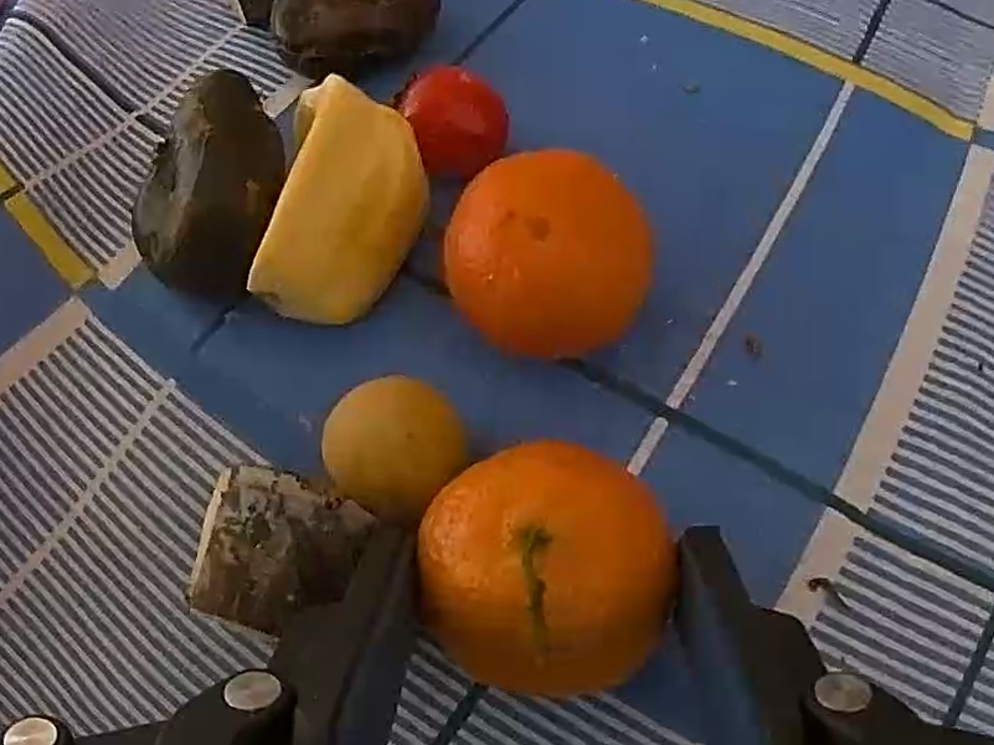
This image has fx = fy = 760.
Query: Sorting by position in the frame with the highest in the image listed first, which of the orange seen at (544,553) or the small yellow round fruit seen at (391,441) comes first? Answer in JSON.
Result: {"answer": "the small yellow round fruit"}
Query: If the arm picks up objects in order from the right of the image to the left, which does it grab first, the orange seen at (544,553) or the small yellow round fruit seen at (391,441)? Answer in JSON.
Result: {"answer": "the orange"}
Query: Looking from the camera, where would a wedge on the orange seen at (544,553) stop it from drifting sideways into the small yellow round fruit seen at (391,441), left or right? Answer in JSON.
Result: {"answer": "left"}
